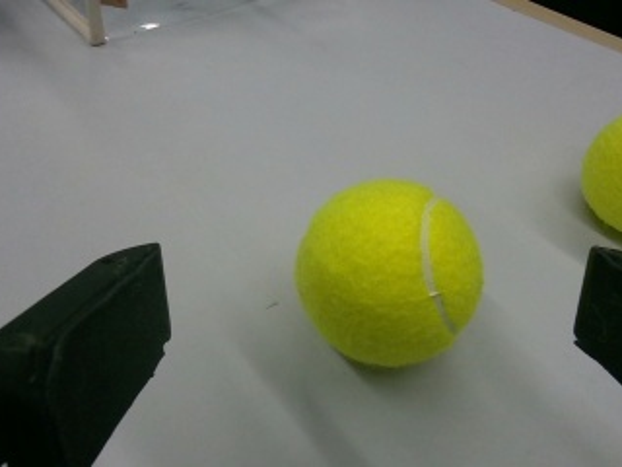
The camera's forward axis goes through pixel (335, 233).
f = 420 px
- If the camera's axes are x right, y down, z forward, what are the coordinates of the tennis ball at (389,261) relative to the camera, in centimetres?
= (1.6, 0.8, 12.4)
